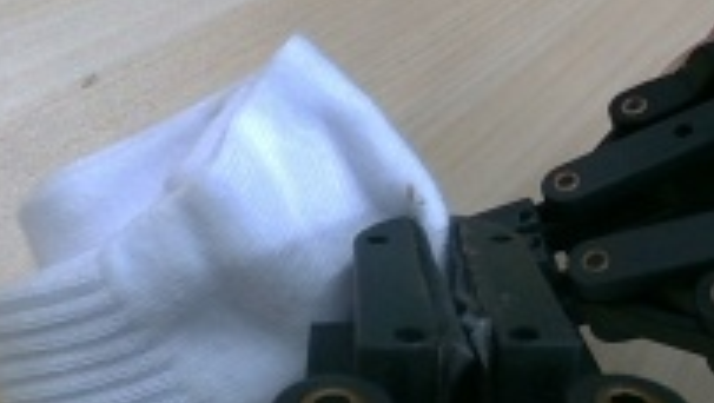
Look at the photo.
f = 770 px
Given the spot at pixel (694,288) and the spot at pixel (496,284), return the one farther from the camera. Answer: The spot at pixel (694,288).
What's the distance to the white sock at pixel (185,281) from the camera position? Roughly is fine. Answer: Around 10 centimetres.
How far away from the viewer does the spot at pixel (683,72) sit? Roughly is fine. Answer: Around 15 centimetres.
